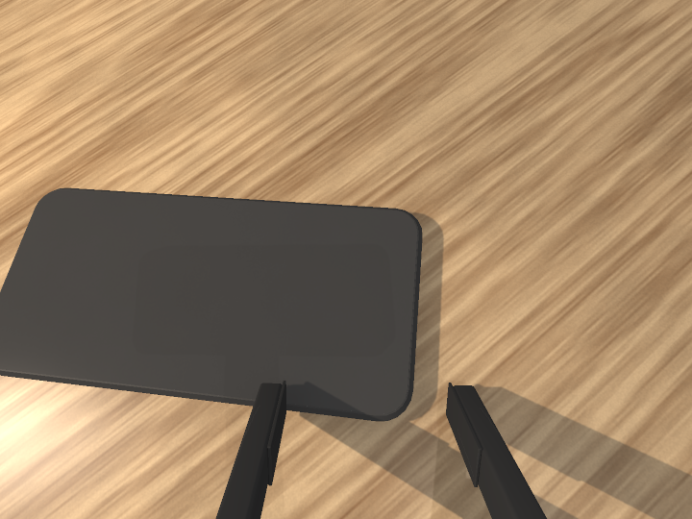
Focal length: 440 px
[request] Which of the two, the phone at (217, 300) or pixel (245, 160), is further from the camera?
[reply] Pixel (245, 160).
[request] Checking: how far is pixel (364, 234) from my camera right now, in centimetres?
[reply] 16.3 centimetres.
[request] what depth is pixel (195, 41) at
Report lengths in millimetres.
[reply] 219 millimetres.
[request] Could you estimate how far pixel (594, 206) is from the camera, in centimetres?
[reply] 16.8 centimetres.
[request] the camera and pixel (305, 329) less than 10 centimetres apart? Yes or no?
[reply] No.
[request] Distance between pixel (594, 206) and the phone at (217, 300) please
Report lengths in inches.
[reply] 5.7 inches.
